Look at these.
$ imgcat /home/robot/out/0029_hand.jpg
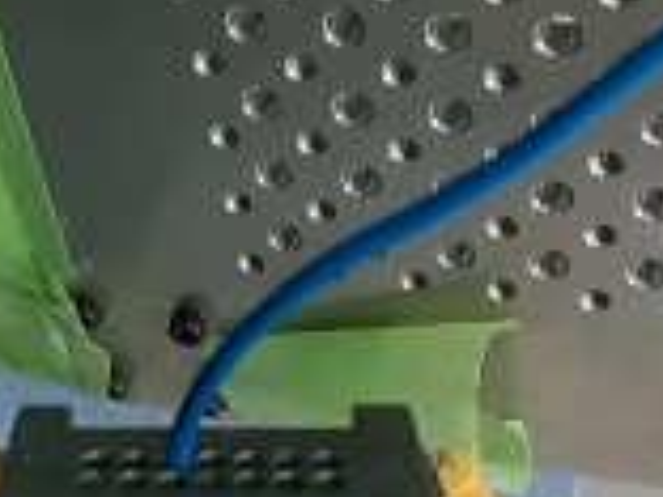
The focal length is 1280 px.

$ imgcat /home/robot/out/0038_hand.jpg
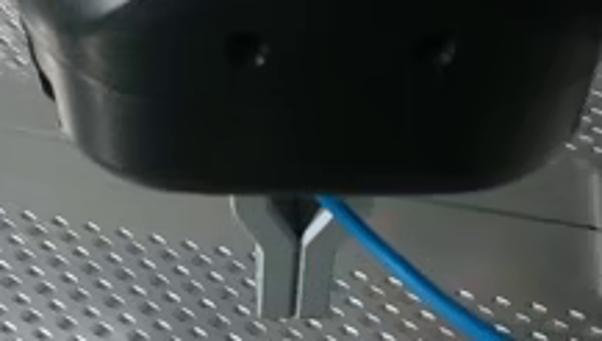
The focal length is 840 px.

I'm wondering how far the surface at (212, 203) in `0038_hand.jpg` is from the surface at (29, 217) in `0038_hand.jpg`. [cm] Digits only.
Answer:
11.0
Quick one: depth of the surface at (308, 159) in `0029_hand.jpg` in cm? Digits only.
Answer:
28.5
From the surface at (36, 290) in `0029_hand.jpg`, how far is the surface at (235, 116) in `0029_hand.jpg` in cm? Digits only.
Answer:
9.5
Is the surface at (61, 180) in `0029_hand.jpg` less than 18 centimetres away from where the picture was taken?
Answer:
nope
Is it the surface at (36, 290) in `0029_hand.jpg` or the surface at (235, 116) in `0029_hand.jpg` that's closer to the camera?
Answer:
surface at (235, 116) in `0029_hand.jpg`
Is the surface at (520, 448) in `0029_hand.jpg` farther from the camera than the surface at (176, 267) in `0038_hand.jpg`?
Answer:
nope
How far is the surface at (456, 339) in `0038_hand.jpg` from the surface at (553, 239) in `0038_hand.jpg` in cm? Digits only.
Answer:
10.1
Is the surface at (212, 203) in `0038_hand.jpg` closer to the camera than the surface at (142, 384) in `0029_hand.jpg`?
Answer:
nope
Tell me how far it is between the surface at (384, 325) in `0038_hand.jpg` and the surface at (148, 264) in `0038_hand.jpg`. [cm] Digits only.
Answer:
13.7
